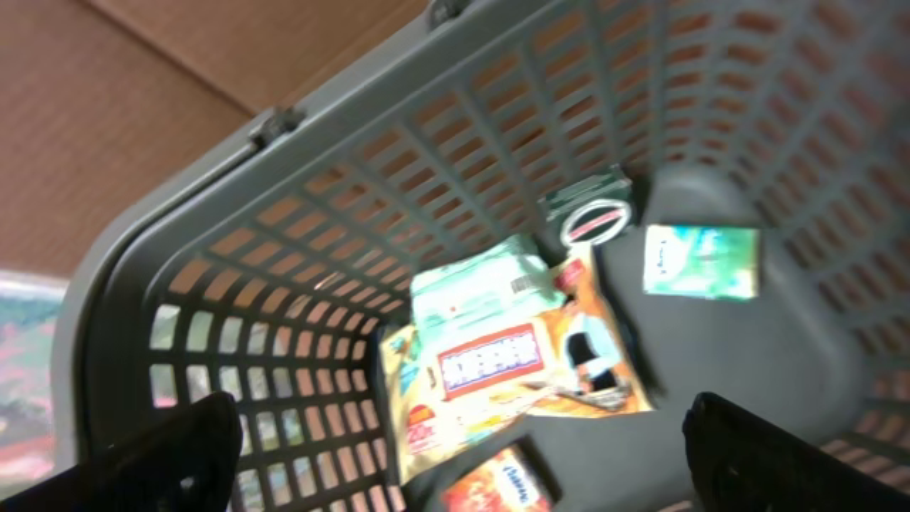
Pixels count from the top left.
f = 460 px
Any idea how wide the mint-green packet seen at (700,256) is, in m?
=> approx. 0.053 metres
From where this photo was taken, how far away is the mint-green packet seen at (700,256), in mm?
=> approx. 345 millimetres
